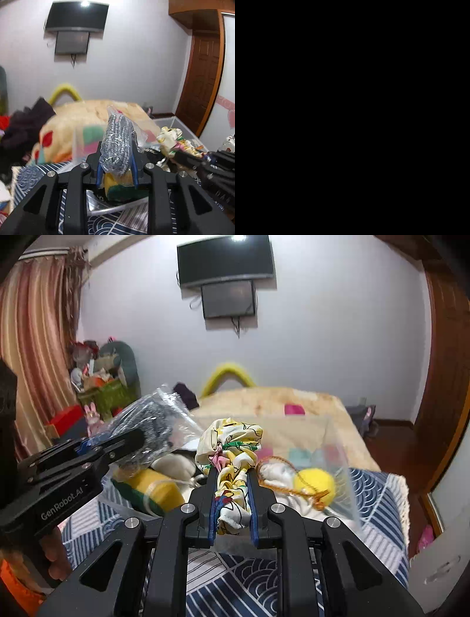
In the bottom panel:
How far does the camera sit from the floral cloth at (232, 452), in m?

Around 0.123 m.

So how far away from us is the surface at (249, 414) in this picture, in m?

Around 0.632 m.

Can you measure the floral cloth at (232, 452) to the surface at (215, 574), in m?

Somewhere around 0.131 m.

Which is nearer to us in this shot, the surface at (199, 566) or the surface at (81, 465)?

Should be the surface at (81, 465).

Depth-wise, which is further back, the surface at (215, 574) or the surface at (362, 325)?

It's the surface at (362, 325).

